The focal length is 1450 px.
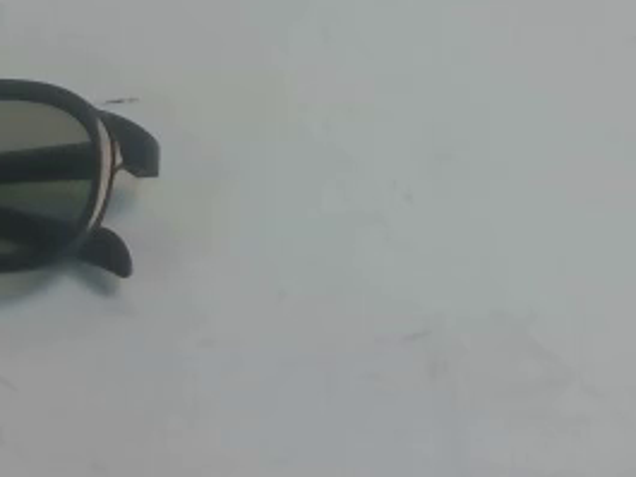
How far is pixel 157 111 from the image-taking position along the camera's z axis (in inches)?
16.04

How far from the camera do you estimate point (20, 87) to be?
1.193ft

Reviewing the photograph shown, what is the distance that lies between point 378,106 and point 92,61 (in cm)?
8.4

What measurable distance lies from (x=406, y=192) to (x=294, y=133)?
38mm

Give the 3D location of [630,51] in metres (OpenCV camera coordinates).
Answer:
(0.090, -0.054, 0.429)

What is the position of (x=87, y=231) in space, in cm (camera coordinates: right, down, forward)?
(-5.7, -0.2, 35.7)

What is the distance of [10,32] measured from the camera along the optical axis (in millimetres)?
424

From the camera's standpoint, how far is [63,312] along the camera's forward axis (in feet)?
1.18

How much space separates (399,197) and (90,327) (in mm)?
90

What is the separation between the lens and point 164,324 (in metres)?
0.36

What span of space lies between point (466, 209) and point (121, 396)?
4.17 inches

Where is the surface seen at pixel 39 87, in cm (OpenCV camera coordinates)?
(-7.0, -3.8, 36.3)

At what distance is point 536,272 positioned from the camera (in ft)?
1.22

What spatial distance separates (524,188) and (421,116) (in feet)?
0.12

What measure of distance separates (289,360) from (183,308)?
31 mm

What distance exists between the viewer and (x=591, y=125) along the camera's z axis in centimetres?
40.8

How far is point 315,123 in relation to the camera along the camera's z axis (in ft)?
1.34

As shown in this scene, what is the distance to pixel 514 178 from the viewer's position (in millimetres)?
393
